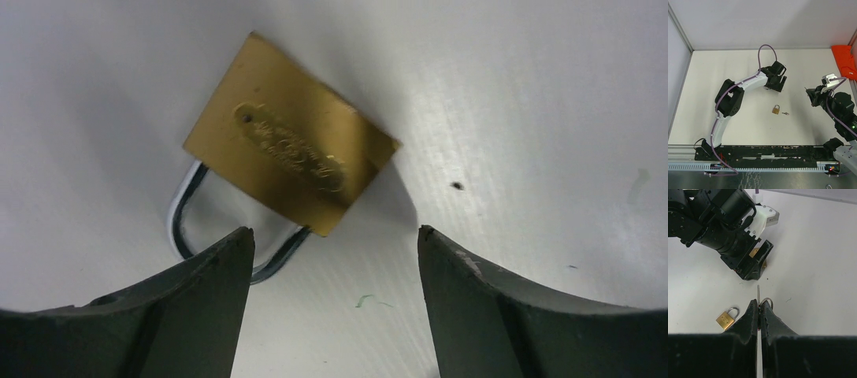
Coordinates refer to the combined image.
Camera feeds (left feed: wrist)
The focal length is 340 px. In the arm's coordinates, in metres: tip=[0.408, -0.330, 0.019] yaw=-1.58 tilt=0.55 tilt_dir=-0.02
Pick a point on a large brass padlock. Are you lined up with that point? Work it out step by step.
Large brass padlock: at (292, 146)
Where the gripper would land: (334, 232)
Error right in the picture: about -0.016 m
Error up in the picture: about 0.039 m
Picture right, in the arm's axes = (cos(yaw), sin(yaw)) = (cos(-1.58), sin(-1.58)) = (-0.009, -1.000)
Picture up, in the arm's axes = (-sin(yaw), cos(yaw)) = (1.000, -0.009)
Move = error right * picture right + error up * picture up = -0.016 * (-0.009, -1.000) + 0.039 * (1.000, -0.009) = (0.039, 0.016) m
Goal = tip + move = (0.408, -0.330) + (0.039, 0.016) = (0.447, -0.314) m
Length of the move = sqrt(0.039^2 + 0.016^2) = 0.042 m
Lined up (within 0.02 m)? 0.042 >= 0.02, so no
